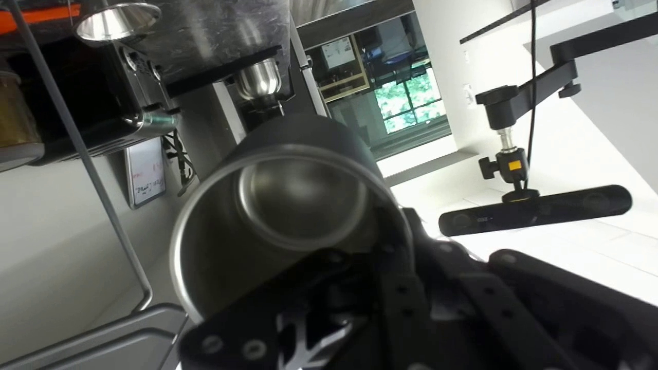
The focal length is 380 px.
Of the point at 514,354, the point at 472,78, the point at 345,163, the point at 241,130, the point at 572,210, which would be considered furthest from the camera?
the point at 472,78

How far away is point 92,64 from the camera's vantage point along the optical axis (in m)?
0.678

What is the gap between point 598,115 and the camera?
2.667 m

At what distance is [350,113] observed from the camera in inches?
195.52

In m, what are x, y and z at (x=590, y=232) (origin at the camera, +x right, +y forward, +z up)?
(1.946, 2.812, -0.336)

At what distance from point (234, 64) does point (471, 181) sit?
11.617 ft

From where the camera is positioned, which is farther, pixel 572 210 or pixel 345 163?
pixel 572 210

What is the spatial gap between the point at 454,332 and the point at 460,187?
4432mm

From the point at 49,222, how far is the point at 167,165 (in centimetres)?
71.2

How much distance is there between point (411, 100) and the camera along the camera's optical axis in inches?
189.86

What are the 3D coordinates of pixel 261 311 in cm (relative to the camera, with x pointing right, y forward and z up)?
(-1.7, 9.5, -3.1)

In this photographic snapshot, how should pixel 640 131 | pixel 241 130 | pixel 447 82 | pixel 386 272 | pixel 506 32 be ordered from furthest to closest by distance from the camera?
pixel 447 82, pixel 506 32, pixel 640 131, pixel 241 130, pixel 386 272

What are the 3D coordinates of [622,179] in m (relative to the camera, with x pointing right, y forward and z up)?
(2.026, 2.606, 0.051)

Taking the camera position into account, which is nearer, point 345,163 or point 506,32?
point 345,163

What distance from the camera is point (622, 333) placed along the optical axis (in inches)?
3.69

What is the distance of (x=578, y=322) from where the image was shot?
102mm

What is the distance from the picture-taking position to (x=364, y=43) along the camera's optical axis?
15.432 feet

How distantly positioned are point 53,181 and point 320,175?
2.685 ft

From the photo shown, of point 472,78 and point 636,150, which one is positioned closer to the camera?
point 636,150

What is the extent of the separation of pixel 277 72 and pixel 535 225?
120.3 centimetres

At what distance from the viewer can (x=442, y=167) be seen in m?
4.271

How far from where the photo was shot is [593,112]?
269.6 cm

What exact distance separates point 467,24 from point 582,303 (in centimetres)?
420.1
